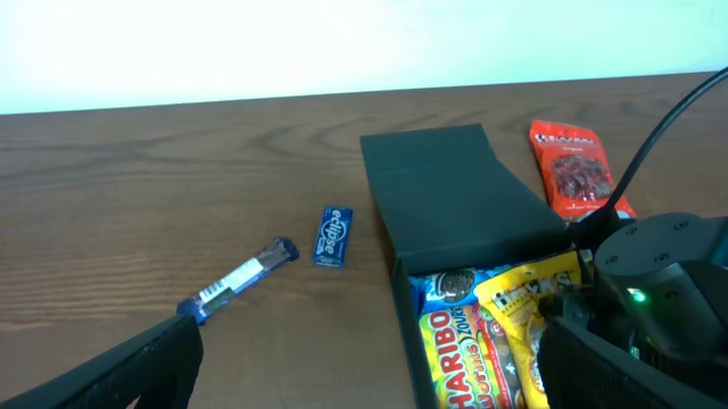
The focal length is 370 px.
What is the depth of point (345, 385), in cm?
39.2
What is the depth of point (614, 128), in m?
0.609
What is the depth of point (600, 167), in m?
0.523
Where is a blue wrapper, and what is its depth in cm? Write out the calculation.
Location: (332, 239)
Edge pixels: (327, 266), (337, 206)
Size in pixels = sqrt((337 - 327)^2 + (266 - 206)^2) = 61 px
True size ≈ 8.0 cm
Distance from the camera = focal length * true size / size in pixels = 370 * 8.0 / 61 = 48.5 cm
